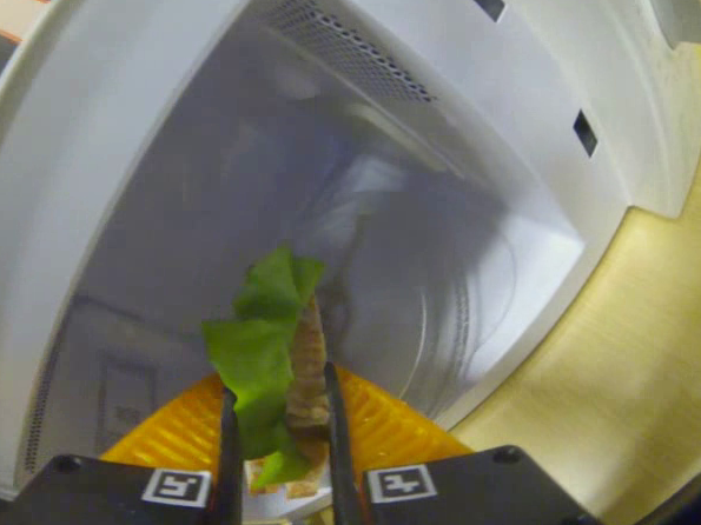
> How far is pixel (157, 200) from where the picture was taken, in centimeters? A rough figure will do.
Looking through the camera, pixel (157, 200) is about 31 cm away.
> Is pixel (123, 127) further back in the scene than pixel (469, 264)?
no
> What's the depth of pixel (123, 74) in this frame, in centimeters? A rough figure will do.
In camera coordinates, pixel (123, 74) has a depth of 6 cm.
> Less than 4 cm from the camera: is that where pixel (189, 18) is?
no
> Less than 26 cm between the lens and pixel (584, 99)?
yes
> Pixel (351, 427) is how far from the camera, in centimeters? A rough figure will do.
The distance between the lens and pixel (351, 427) is 10 cm.
